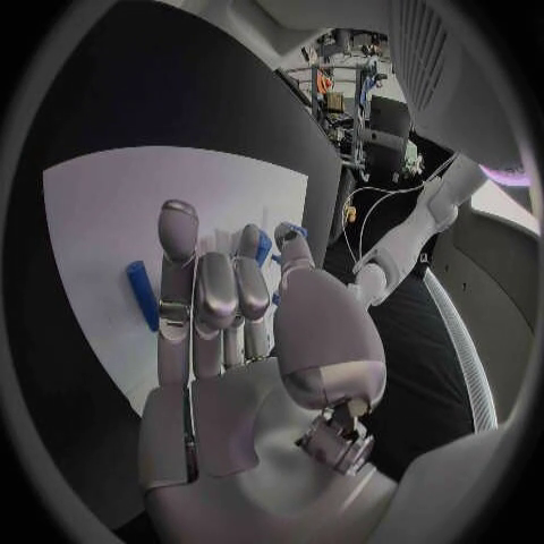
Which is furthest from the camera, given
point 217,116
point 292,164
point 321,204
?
point 321,204

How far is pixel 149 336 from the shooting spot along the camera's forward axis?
0.117m

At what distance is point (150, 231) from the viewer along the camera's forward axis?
0.100 meters

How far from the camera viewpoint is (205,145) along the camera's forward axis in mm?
118

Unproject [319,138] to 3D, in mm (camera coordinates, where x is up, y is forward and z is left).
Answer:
(273, 323, -132)

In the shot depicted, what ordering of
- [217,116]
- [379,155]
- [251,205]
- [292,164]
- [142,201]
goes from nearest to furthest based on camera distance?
[142,201]
[217,116]
[251,205]
[292,164]
[379,155]

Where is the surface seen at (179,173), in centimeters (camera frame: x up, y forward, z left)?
(6.6, 10.7, 7.4)

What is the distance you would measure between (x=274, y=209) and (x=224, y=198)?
103 mm

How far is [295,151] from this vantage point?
0.816 feet

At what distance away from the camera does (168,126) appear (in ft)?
0.278

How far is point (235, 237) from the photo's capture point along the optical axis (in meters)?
0.184

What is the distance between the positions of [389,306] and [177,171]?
2.101 metres

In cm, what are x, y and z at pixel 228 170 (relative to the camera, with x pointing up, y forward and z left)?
(8.7, 14.7, 4.2)

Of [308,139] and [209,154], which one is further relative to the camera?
[308,139]

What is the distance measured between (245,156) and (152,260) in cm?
13.5

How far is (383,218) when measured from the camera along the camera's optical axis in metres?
2.272

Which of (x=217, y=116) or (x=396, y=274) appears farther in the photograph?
(x=396, y=274)

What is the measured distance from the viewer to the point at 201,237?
0.143 meters

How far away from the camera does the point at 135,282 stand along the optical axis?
0.089 m

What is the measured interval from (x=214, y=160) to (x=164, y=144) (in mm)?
52

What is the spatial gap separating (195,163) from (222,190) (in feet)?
0.128

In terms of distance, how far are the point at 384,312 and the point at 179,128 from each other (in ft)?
6.425
